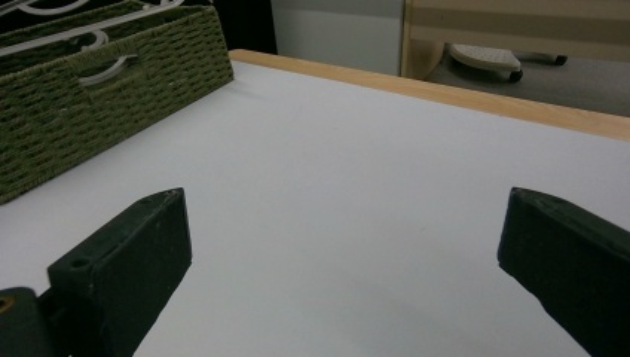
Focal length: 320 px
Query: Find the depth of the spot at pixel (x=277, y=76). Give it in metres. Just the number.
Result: 0.568
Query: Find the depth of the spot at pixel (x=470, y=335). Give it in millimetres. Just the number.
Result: 213
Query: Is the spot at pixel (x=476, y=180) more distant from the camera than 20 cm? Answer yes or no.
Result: Yes.
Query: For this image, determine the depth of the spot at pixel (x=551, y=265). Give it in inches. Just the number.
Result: 3.0
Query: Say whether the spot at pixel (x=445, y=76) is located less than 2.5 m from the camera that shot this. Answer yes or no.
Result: Yes.
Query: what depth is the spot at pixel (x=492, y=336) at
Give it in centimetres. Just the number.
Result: 21.1
